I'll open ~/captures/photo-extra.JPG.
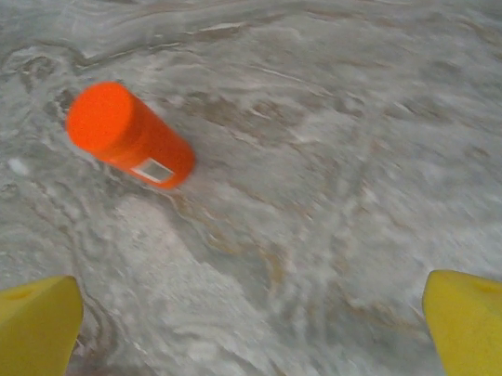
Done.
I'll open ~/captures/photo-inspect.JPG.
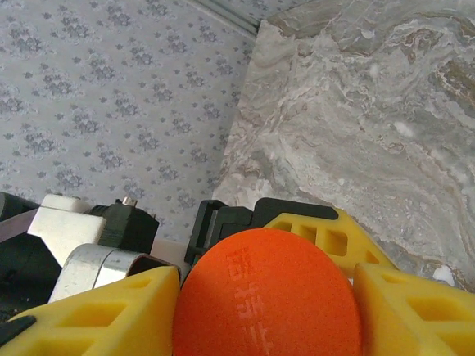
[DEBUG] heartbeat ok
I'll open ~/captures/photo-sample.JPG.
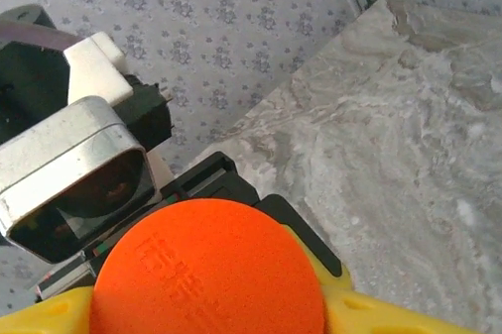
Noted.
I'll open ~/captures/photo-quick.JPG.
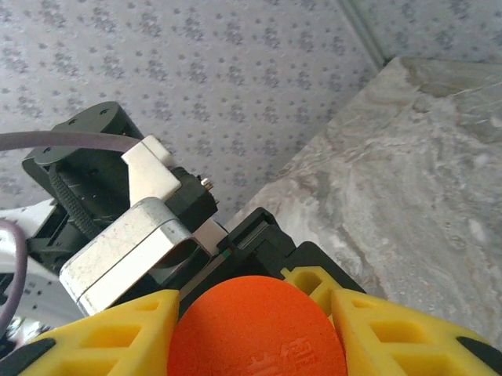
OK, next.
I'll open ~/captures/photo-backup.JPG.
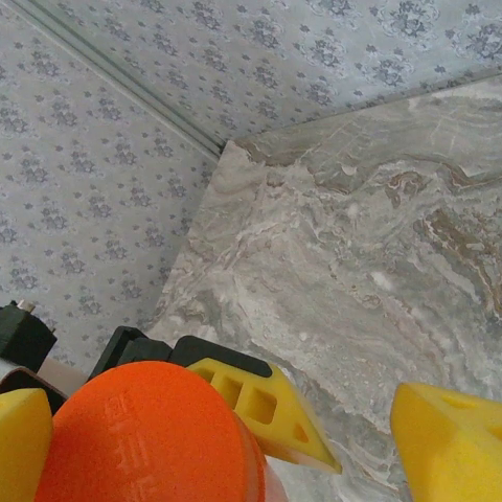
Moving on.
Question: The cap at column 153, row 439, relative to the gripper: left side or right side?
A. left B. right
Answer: A

